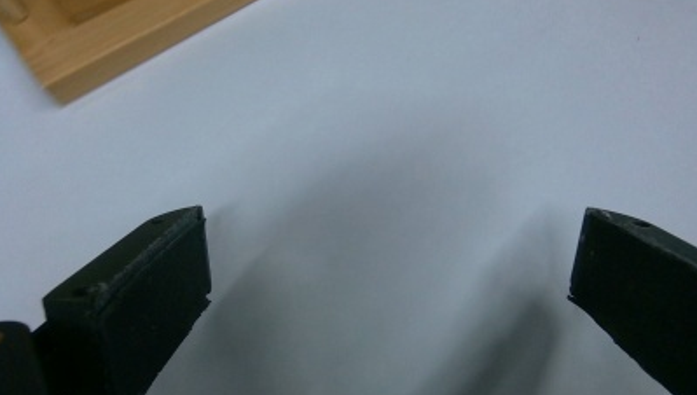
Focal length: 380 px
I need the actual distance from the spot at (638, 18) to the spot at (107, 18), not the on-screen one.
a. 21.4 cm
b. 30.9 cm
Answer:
a
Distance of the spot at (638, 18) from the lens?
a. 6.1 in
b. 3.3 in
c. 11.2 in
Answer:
a
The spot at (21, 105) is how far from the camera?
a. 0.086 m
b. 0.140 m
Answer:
b
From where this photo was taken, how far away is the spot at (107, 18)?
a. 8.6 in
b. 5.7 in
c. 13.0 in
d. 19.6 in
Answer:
b
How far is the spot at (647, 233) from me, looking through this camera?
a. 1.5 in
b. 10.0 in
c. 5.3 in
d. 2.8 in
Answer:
d
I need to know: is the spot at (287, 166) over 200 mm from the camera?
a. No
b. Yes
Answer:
a
